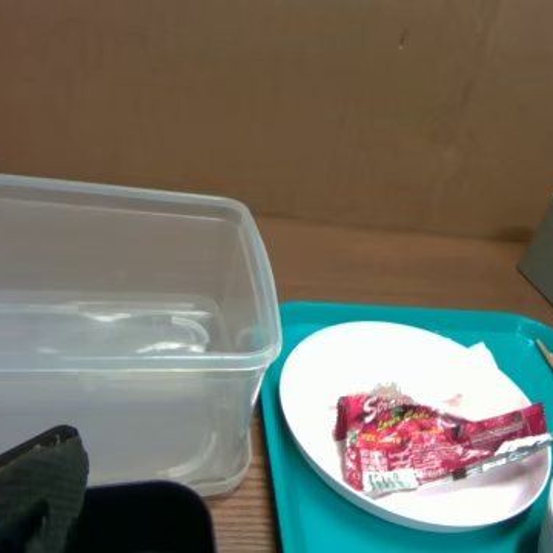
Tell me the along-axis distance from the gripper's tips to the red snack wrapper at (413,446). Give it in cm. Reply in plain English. The red snack wrapper at (413,446) lies ahead of the gripper tips, along the gripper axis, by 16.2 centimetres.
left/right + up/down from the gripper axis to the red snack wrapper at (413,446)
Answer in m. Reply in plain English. The alignment correction needed for the red snack wrapper at (413,446) in the gripper's own frame is 0.056 metres to the right and 0.158 metres down.
